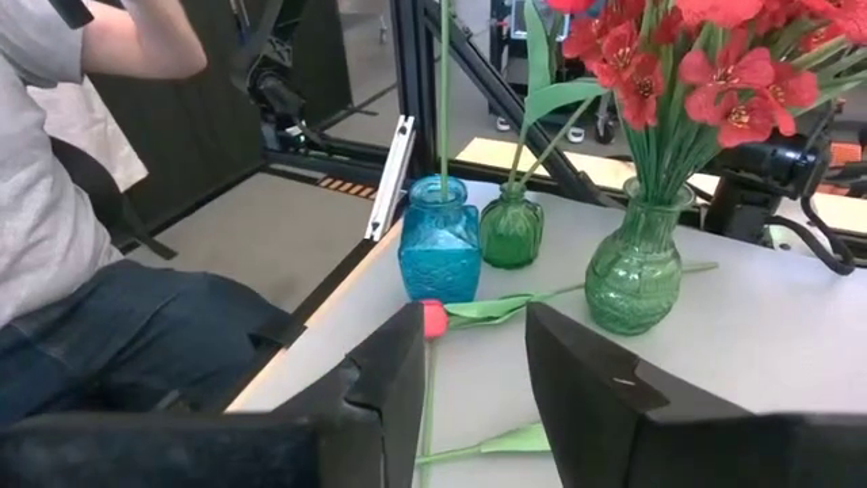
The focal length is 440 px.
Please say distance from gripper finger tip until the small green vase at pixel (514, 225). Use inches.
Answer: Something like 13.2 in.
side-to-side offset of the larger green vase at pixel (637, 277) from fingertips
Use inches.
Answer: From here, 5.7 in to the right.
Tell me the along-axis distance from the gripper's tips to the larger green vase at pixel (637, 277). Use inches.
Answer: 8.3 in along the approach axis.
